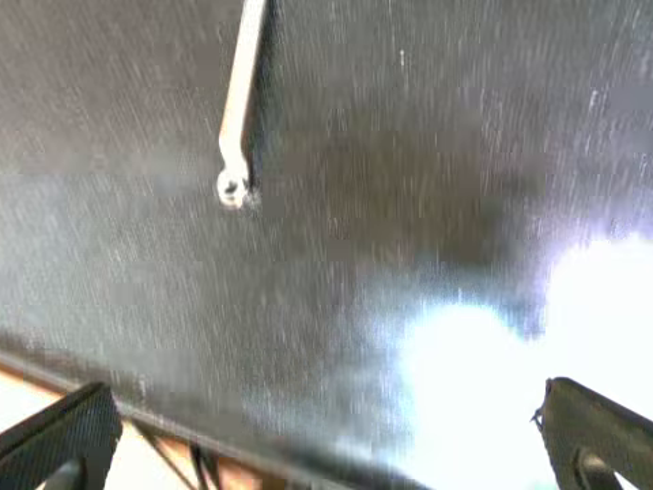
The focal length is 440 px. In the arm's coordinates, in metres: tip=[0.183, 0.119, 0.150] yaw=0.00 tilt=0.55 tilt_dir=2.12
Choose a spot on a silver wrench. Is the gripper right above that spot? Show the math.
Silver wrench: pixel (236, 178)
Spot straight below the gripper: (420, 315)
Offset right in the picture ≈ -0.110 m
Offset up in the picture ≈ 0.075 m
Picture right, in the arm's axes = (cos(yaw), sin(yaw)) = (cos(0.00), sin(0.00)) = (1.000, 0.000)
Picture up, in the arm's axes = (-sin(yaw), cos(yaw)) = (0.000, 1.000)
Move = offset right × picture right + offset up × picture up = -0.110 × (1.000, 0.000) + 0.075 × (0.000, 1.000) = (-0.110, 0.075) m
Target = tip + move = (0.183, 0.119) + (-0.110, 0.075) = (0.073, 0.194) m
Distance to move = √((-0.110)² + 0.075²) = 0.133 m
Lined up (within 0.02 m)? 0.133 ≥ 0.02, so no
